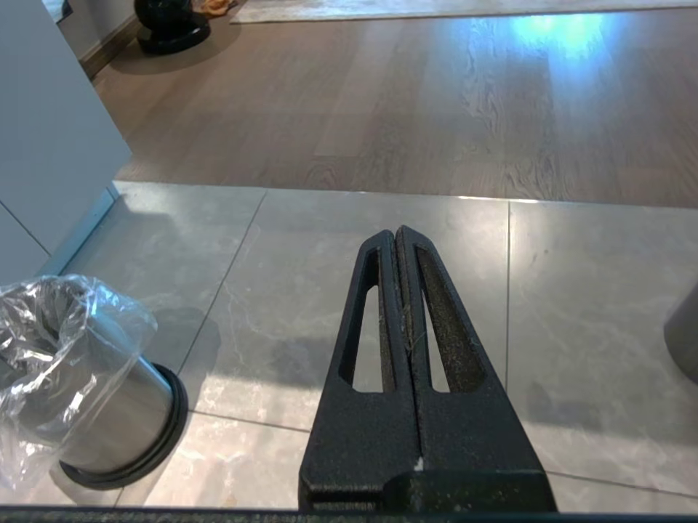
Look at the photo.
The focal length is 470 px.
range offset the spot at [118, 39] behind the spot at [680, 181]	87 cm
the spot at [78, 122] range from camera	103 cm
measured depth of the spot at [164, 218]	118 cm
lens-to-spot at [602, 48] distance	143 cm
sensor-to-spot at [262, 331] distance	92 cm
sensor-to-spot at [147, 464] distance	77 cm
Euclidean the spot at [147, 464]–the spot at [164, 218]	62 cm
